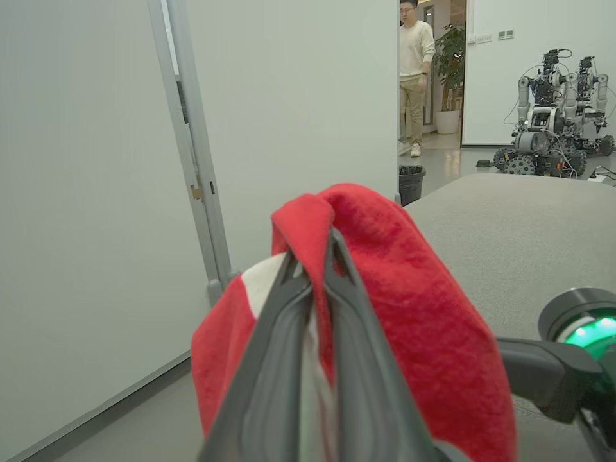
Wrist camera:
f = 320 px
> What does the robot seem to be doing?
Picking up or handling a cloth
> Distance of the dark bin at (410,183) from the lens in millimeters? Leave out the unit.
1556
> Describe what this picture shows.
A gripper holds a red and white cloth beside a pale table, with white panels on the left and a person, a potted plant and wheeled robots in the background.
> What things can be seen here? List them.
Gripper, cloth, table, white panels, bin, person, potted plant, wheeled robots
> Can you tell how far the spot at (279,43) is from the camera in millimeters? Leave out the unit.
867
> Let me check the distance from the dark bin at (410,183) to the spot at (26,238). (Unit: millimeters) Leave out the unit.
1448
